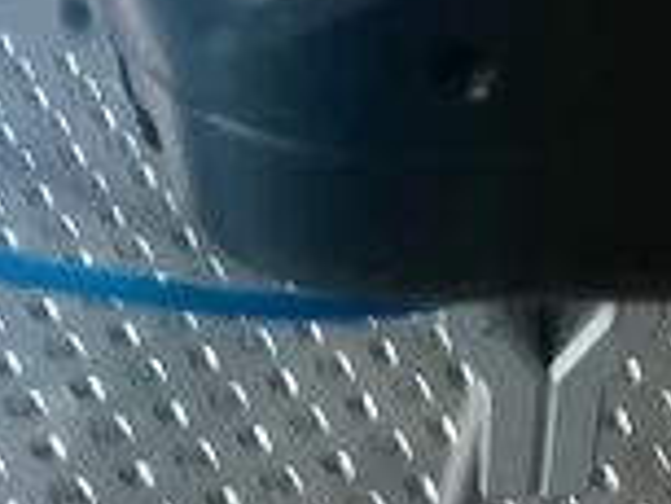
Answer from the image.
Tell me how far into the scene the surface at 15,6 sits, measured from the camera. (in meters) About 0.43 meters from the camera.
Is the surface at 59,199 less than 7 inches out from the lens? no
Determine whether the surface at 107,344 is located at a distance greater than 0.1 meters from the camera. yes
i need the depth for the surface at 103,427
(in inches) Roughly 12 inches from the viewpoint.
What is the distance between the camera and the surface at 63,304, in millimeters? Around 329 millimeters.
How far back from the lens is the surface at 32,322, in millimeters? 324 millimeters or so.
